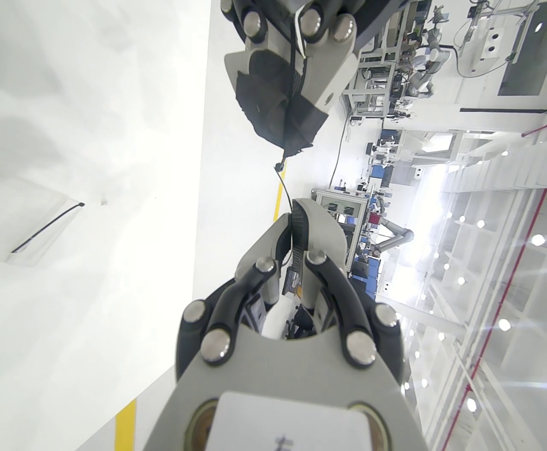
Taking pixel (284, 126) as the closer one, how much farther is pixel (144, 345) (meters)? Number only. 0.34
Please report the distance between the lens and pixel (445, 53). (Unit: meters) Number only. 2.59
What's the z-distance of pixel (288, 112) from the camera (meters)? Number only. 0.10
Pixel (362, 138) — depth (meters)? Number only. 5.30
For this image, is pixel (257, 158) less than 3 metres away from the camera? yes
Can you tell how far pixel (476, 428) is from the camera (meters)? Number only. 3.90
